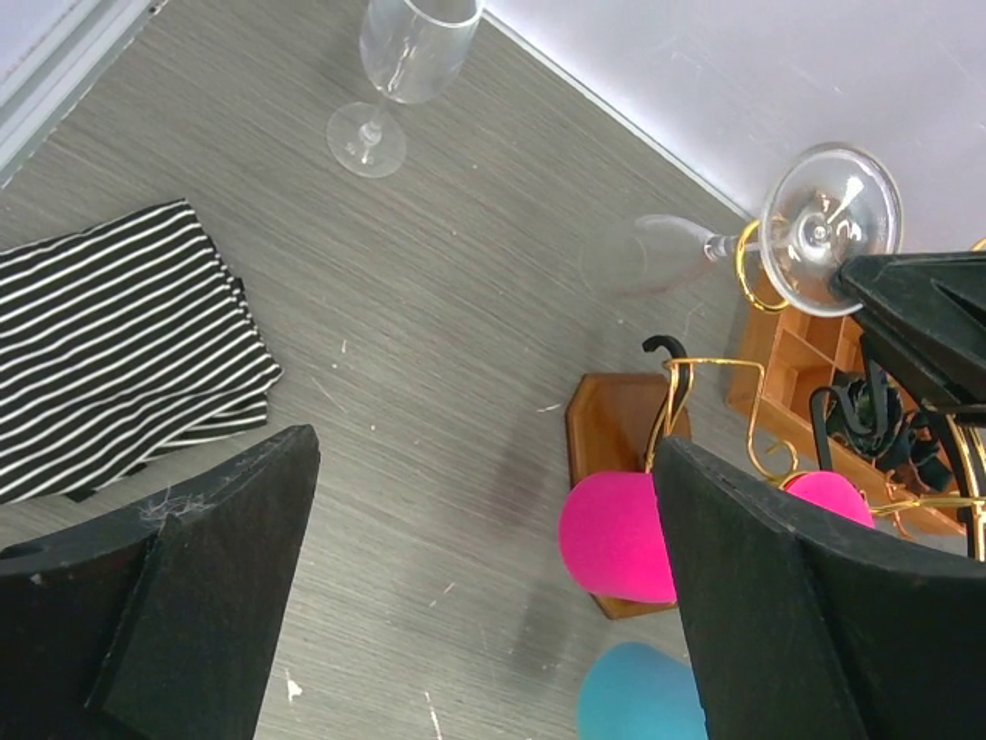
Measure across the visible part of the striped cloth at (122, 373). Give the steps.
Physical size ≈ 15.5 cm
Endpoints: (80, 234), (148, 459)
Size in pixels = sqrt((148 - 80)^2 + (459 - 234)^2) = 235 px
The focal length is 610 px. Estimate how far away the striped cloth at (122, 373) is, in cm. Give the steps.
Depth = focal length * physical size / size in pixels = 610 * 15.5 / 235 = 40.2 cm
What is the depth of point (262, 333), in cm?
44.7
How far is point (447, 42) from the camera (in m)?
0.365
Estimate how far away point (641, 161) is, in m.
0.649
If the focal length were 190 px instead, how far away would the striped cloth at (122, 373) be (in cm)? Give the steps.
Depth = focal length * physical size / size in pixels = 190 * 15.5 / 235 = 12.5 cm
